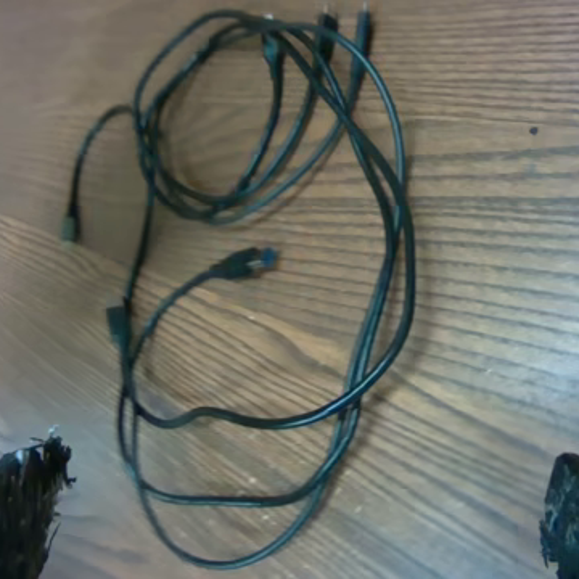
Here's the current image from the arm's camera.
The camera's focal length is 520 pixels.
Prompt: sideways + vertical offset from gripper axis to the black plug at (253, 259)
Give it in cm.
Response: Go 3.2 cm left and 3.9 cm down.

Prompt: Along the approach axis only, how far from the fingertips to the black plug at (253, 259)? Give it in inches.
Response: It's 8.1 in.

